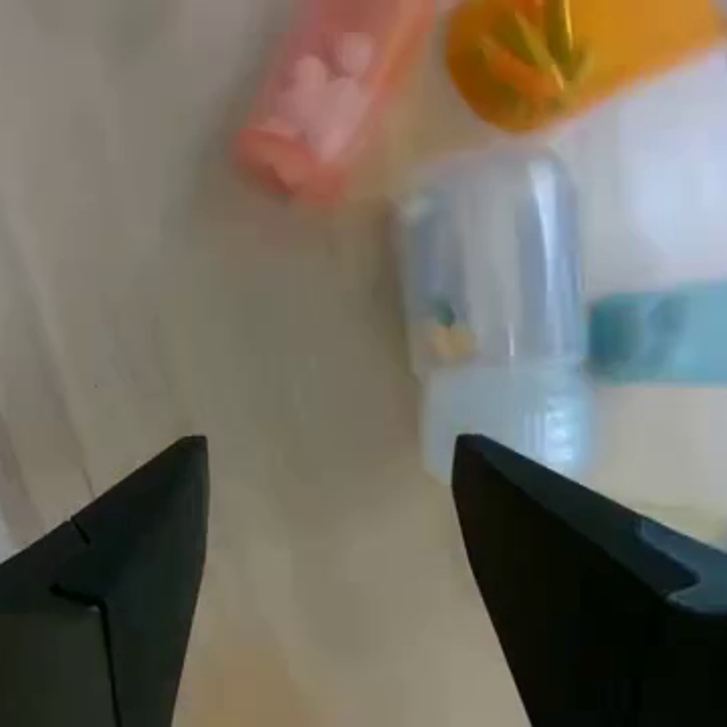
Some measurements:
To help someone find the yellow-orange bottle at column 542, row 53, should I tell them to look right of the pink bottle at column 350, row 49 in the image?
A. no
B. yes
B. yes
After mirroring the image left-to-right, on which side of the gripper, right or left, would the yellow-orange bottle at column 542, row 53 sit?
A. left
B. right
A. left
